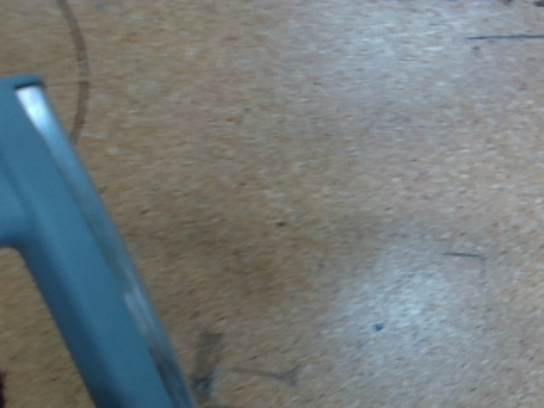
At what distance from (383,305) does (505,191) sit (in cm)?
6.7

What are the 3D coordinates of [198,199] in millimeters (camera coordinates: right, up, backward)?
(-35, 1, -222)

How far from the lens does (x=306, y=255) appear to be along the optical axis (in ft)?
0.72

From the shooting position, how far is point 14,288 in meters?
0.24

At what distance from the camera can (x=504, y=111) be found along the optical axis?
0.662 feet

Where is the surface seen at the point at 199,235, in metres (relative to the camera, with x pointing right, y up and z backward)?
(-0.035, -0.014, -0.224)

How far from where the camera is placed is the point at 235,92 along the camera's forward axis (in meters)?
0.21

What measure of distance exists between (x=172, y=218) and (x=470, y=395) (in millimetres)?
145

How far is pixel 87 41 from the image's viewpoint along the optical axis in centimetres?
22.0

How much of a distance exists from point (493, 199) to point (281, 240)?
0.09m

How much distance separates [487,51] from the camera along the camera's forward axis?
0.657 ft

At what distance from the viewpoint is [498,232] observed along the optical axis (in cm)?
20.7

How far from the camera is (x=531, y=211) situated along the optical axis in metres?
0.20

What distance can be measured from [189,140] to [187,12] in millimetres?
51

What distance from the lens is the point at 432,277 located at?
21.3 centimetres

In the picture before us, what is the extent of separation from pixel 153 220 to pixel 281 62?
0.09 meters

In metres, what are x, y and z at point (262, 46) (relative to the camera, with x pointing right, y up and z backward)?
(-0.007, 0.063, -0.211)

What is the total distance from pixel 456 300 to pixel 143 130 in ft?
0.48
